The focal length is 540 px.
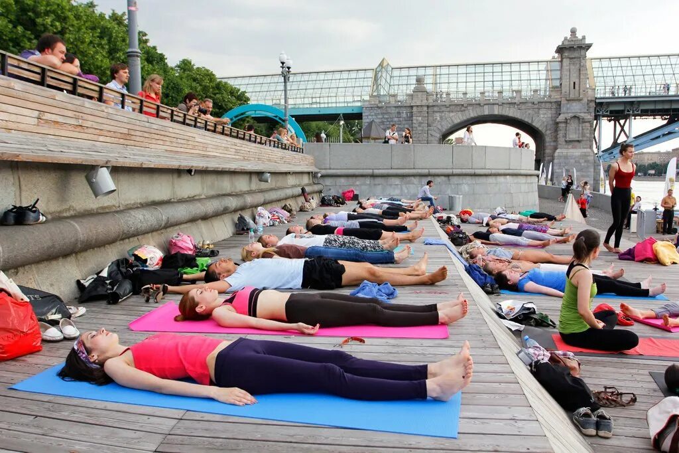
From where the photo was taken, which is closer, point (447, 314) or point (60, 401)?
point (60, 401)

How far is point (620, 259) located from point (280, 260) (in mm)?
6946

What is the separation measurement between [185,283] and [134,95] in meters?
3.47

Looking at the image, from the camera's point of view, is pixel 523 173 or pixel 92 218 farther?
pixel 523 173

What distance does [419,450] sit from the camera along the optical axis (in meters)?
2.55

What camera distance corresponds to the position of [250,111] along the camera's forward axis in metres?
31.0

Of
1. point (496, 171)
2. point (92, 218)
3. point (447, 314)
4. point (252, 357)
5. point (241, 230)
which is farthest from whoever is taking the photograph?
point (496, 171)

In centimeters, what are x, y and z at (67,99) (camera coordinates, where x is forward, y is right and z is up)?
(585, -295, 137)

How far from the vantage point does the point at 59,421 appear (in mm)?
2947

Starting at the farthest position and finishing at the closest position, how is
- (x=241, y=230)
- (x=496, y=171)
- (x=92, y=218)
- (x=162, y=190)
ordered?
(x=496, y=171) → (x=241, y=230) → (x=162, y=190) → (x=92, y=218)

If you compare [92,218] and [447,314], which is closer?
[447,314]

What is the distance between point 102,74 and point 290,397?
30.2 meters

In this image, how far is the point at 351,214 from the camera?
11.4 metres

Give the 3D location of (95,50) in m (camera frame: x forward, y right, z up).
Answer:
(27.72, -12.51, 9.03)

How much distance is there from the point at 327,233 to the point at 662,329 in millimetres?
5098

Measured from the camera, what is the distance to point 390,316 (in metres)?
4.53

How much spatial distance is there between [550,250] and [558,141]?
4309 centimetres

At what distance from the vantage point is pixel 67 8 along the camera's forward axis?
2578 centimetres

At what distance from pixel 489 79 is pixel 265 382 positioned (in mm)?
56843

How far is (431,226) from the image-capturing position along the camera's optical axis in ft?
40.9

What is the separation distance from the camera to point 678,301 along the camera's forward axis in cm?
630

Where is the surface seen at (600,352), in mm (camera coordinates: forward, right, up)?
(4988, 2410, -1160)

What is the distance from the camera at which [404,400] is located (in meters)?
3.08
